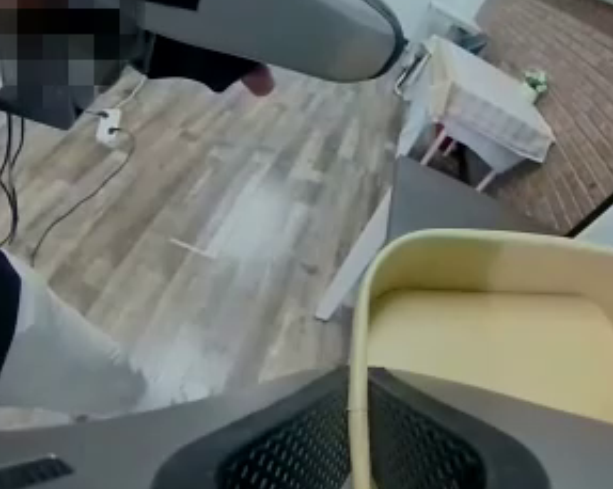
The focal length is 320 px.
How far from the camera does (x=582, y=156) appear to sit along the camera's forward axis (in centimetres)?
96.5

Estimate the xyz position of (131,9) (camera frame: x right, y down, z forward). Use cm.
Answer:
(-5.0, -6.0, 7.1)

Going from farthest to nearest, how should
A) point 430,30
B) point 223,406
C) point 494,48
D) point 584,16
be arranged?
point 430,30, point 494,48, point 584,16, point 223,406

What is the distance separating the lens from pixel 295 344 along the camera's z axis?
3.733 ft

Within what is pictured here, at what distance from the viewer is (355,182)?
67.20 inches

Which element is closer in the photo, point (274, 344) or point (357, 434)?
point (357, 434)

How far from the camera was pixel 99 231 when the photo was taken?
3.815ft

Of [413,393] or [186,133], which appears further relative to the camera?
[186,133]

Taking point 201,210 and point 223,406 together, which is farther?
point 201,210

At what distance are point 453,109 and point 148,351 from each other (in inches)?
57.45

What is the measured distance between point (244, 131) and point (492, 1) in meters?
2.83

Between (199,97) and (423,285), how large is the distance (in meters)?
1.96

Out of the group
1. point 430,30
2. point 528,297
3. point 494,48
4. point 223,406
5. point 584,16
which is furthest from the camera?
point 430,30

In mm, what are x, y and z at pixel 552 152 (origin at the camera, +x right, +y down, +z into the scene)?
(1099, -401, 1141)

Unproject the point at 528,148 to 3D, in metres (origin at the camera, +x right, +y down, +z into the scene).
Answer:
(0.991, -0.423, 1.179)

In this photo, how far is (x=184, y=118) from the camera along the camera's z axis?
1624 mm

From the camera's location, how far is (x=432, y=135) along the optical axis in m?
1.36

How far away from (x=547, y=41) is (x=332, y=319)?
6.391 feet

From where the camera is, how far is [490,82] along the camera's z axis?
50.42 inches

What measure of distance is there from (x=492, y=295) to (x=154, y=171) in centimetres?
150.3

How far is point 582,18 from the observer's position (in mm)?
1027

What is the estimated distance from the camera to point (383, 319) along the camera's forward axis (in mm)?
143

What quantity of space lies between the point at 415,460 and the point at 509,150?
155.6 cm
